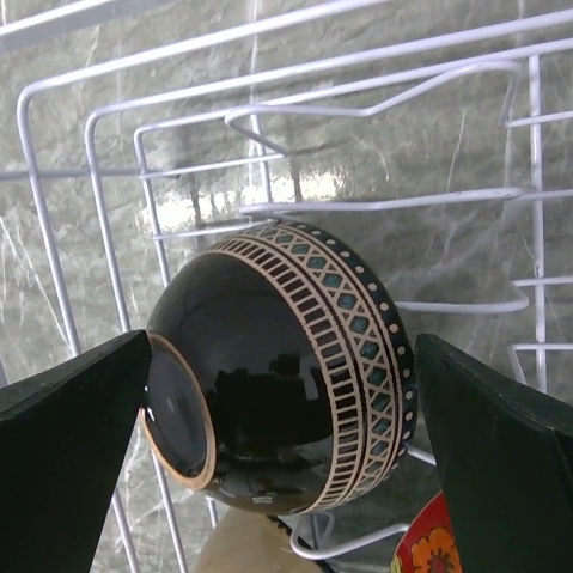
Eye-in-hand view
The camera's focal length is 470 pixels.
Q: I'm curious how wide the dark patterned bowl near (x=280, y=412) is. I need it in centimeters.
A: 8.3 cm.
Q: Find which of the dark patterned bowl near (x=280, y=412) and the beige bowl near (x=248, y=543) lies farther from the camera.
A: The beige bowl.
